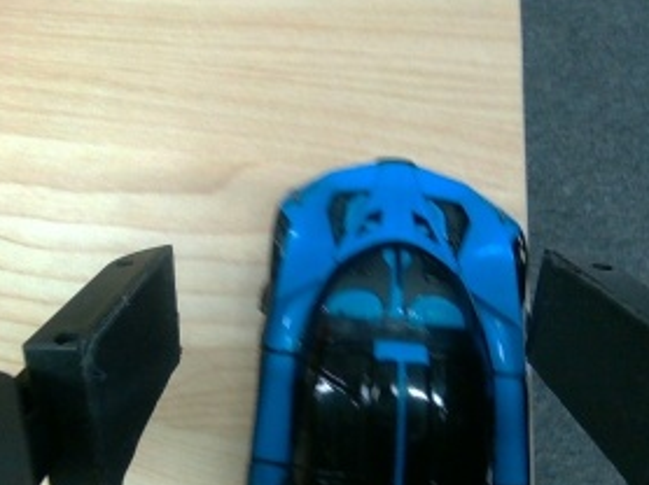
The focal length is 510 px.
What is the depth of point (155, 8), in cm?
19.8
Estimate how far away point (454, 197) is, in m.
0.135
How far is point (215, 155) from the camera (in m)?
0.170
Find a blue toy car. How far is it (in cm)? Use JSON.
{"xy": [391, 446], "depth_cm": 10.3}
